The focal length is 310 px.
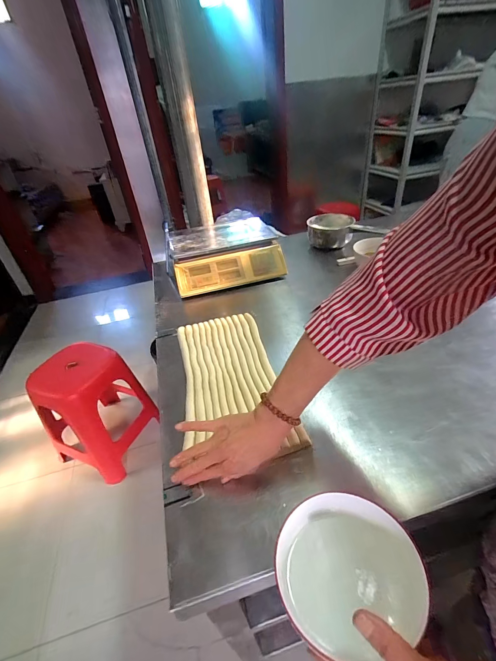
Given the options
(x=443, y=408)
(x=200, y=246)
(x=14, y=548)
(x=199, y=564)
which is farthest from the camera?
(x=14, y=548)

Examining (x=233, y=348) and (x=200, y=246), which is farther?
(x=200, y=246)

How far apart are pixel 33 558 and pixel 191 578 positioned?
4.094 ft

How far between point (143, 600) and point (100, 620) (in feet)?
0.46

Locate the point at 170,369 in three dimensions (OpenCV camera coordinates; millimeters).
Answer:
(-180, 90, 712)

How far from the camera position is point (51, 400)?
1.14 m

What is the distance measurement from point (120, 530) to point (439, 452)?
1.25 m

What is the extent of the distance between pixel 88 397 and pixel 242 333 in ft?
2.67

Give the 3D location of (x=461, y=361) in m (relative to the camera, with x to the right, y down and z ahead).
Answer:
(0.429, 0.062, 0.618)

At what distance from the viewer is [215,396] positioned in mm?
582

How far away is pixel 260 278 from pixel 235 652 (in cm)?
107.8

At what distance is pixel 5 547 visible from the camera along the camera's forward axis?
3.999 ft

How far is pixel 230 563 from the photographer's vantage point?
1.246ft

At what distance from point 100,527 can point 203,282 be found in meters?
1.09

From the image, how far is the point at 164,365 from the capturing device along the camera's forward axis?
718 mm

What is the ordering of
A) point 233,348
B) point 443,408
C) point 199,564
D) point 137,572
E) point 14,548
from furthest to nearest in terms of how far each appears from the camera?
point 14,548, point 137,572, point 233,348, point 443,408, point 199,564

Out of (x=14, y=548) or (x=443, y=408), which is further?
(x=14, y=548)

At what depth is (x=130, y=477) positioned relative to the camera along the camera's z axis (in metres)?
1.36

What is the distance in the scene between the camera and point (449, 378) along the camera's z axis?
1.938 feet

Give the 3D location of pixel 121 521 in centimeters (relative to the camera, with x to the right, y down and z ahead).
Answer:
(-51.0, 77.0, 123.8)

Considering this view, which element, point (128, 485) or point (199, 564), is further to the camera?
point (128, 485)

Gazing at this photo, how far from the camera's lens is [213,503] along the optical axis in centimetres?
44.4

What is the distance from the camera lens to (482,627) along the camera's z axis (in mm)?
569
